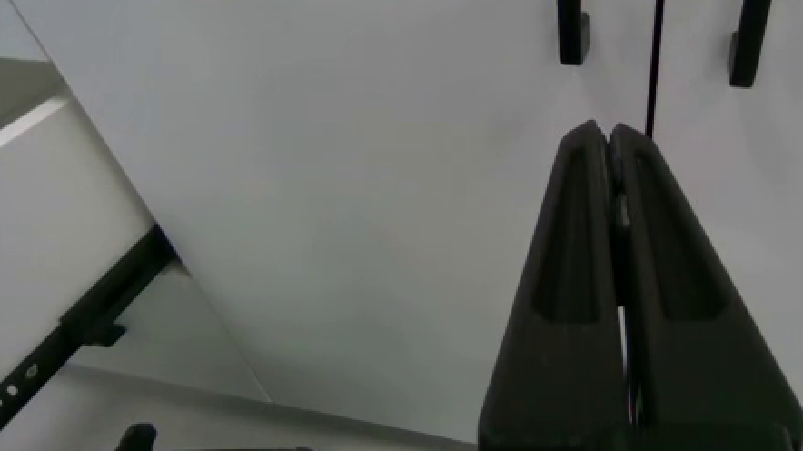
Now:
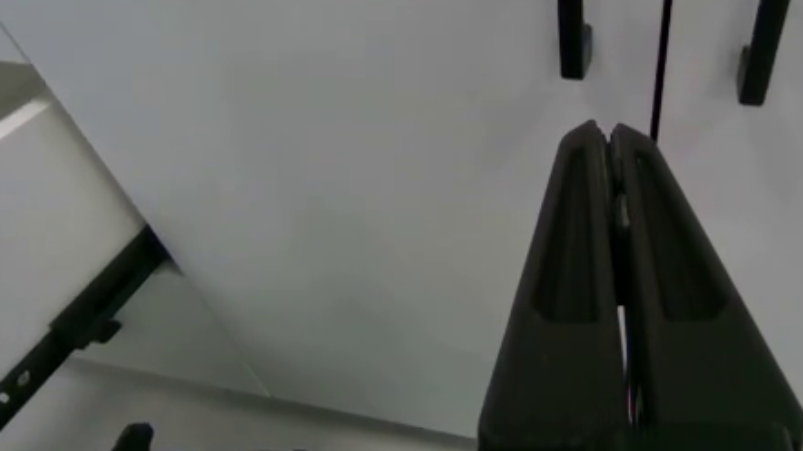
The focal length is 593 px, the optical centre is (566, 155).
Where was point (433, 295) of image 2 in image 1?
[436, 291]
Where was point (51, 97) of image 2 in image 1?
[69, 95]
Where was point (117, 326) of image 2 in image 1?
[121, 330]
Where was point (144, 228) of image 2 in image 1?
[153, 227]
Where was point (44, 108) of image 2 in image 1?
[60, 106]
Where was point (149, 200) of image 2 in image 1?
[161, 201]
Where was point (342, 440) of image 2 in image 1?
[343, 449]
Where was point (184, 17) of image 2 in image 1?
[200, 12]
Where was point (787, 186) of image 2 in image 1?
[779, 171]
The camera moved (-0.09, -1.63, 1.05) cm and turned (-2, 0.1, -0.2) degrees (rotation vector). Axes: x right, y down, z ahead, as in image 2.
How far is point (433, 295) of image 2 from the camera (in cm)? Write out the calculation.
Same point in image 1: (436, 291)
Lens distortion: small
With the camera's turn undone = (436, 291) rotated by (2, -0.1, 0.2) degrees = (435, 269)
Parallax in y = 269 - 295 = -26 px
Pixels from centre = 269 - 155 = 114 px
Depth = (focal length * move down - pixels from centre * move ahead) / parallax = (593 * (-1.63) - 114 * 1.05) / (-26) = (-966.59 - 119.7) / (-26) = -1086.29 / (-26) = 41.8 cm
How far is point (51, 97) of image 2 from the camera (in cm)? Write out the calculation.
Same point in image 1: (69, 95)
Lens distortion: too large to triangulate
Depth by eye ~ 36.6 cm
